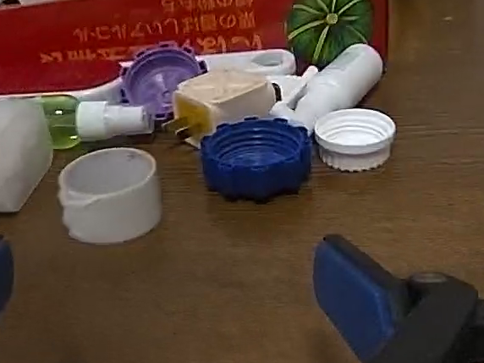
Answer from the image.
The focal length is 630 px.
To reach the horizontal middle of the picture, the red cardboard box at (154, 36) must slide right.
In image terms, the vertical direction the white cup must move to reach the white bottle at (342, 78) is up.
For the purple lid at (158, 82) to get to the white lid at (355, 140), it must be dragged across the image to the right.
